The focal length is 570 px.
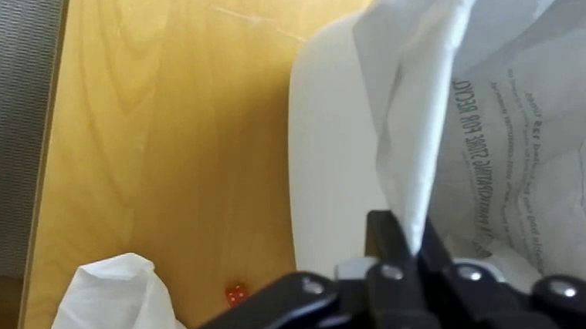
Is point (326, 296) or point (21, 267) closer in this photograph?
point (326, 296)

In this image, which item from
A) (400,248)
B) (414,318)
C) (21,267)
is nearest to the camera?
(414,318)

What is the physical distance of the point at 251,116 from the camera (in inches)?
17.11

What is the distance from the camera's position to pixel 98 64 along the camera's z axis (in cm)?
40.4

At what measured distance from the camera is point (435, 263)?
0.137m

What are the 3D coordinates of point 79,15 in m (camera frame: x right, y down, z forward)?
(-0.147, -0.103, 0.396)

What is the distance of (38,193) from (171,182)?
96mm

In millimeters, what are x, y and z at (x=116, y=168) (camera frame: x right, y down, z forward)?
(-130, 3, 418)

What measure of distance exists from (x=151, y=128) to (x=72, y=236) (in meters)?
0.100

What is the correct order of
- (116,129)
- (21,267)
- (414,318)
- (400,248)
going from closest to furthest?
(414,318), (400,248), (116,129), (21,267)

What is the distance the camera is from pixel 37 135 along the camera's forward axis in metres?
1.098

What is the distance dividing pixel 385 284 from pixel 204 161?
1.062 feet

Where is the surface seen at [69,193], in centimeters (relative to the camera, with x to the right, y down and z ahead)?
(-16.3, 2.2, 41.4)

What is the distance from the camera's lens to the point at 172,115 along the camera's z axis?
42.1 centimetres

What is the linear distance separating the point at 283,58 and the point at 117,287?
21.5 cm

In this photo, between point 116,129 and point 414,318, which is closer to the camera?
point 414,318

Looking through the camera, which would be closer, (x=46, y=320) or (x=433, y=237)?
(x=433, y=237)

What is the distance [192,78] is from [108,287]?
0.557 feet

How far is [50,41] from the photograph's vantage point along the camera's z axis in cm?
107.3

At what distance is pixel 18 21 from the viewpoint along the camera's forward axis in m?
1.053

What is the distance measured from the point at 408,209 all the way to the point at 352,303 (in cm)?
3.8

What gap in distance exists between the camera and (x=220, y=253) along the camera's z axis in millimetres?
447

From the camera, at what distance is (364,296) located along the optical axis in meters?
0.122
